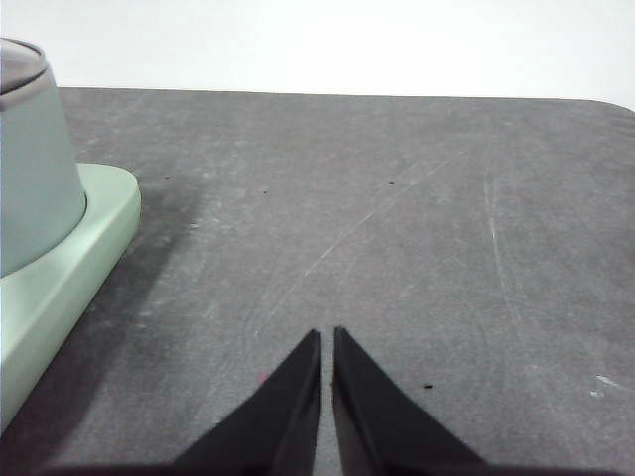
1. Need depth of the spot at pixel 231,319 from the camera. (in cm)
28.7 cm
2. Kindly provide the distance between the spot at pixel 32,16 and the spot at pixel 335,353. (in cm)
75.7 cm
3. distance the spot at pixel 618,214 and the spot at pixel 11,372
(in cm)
46.2 cm
